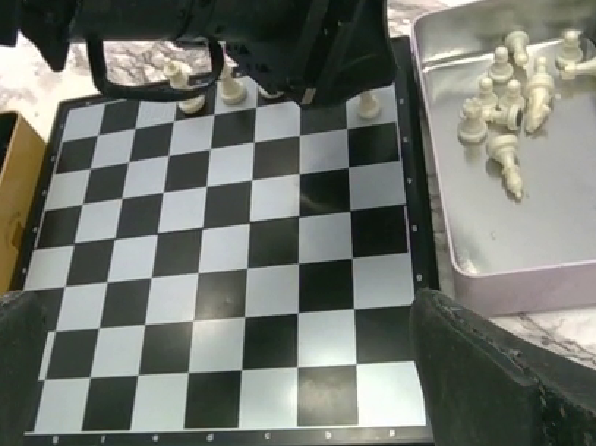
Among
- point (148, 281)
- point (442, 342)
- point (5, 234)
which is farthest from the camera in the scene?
point (5, 234)

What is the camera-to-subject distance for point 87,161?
1.524 ft

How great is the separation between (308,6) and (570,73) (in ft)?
0.652

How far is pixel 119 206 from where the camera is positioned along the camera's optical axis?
0.434 m

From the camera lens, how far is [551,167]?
15.25 inches

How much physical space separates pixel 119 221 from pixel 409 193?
0.193m

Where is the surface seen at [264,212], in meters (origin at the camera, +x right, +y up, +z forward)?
(-0.022, 0.006, 0.402)

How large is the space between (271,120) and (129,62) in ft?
0.571

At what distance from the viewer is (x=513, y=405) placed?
0.310 ft

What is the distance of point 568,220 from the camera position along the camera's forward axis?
14.48 inches

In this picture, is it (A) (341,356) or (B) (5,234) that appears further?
(B) (5,234)

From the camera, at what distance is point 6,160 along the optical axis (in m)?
0.437

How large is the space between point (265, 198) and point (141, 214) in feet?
0.287

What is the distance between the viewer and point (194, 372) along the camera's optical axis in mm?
357

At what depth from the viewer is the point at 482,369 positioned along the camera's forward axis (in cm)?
10.7

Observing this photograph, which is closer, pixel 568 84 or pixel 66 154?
pixel 568 84

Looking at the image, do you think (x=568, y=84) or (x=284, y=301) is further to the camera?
(x=568, y=84)

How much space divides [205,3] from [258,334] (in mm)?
183

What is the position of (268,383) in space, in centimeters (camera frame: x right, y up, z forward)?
(-1.6, -8.7, 34.3)

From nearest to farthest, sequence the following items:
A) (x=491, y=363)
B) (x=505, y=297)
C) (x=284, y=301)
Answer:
1. (x=491, y=363)
2. (x=505, y=297)
3. (x=284, y=301)

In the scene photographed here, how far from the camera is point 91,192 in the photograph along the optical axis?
44.7 centimetres

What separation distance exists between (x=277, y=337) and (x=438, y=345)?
9.16 inches

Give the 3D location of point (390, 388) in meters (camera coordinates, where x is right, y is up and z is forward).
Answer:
(0.046, -0.084, 0.327)
